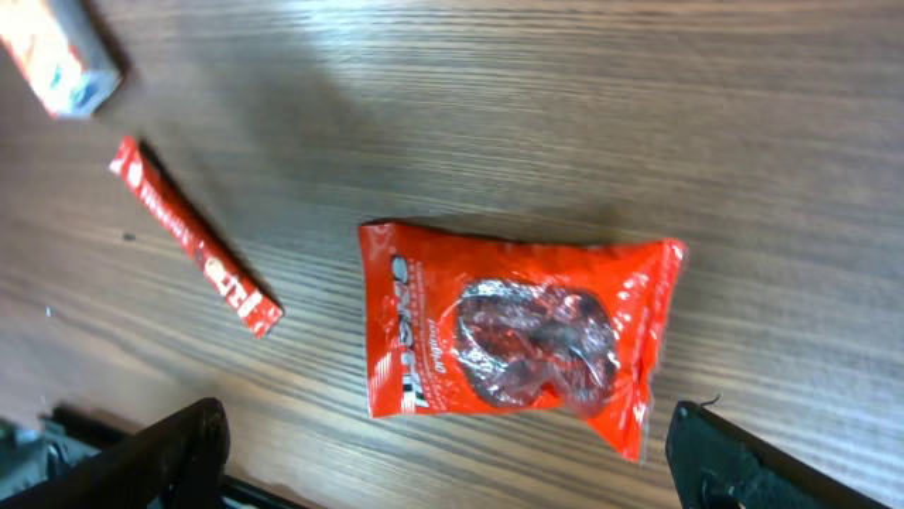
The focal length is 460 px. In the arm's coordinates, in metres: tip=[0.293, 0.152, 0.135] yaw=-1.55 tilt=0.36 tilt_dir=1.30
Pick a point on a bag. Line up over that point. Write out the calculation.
Bag: pixel (516, 325)
Going straight down, the gripper lands at: (540, 252)
Gap right in the picture ≈ -0.008 m
Gap up in the picture ≈ -0.034 m
Picture right, in the arm's axes = (cos(yaw), sin(yaw)) = (cos(-1.55), sin(-1.55)) = (0.021, -1.000)
Picture up, in the arm's axes = (-sin(yaw), cos(yaw)) = (1.000, 0.021)
Move = gap right × picture right + gap up × picture up = -0.008 × (0.021, -1.000) + (-0.034) × (1.000, 0.021) = (-0.034, 0.007) m
Target = tip + move = (0.293, 0.152) + (-0.034, 0.007) = (0.259, 0.159) m
Length of the move = √((-0.034)² + 0.007²) = 0.035 m
Lined up before moving (within 0.02 m)? 0.035 ≥ 0.02, so no
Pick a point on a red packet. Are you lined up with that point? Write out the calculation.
Red packet: pixel (133, 167)
Going straight down, the gripper lands at: (540, 252)
Gap right in the picture ≈ -0.275 m
Gap up in the picture ≈ 0.020 m
Picture right, in the arm's axes = (cos(yaw), sin(yaw)) = (cos(-1.55), sin(-1.55)) = (0.021, -1.000)
Picture up, in the arm's axes = (-sin(yaw), cos(yaw)) = (1.000, 0.021)
Move = gap right × picture right + gap up × picture up = -0.275 × (0.021, -1.000) + 0.020 × (1.000, 0.021) = (0.014, 0.275) m
Target = tip + move = (0.293, 0.152) + (0.014, 0.275) = (0.307, 0.427) m
Length of the move = √(0.014² + 0.275²) = 0.275 m
Lined up (within 0.02 m)? 0.275 ≥ 0.02, so no
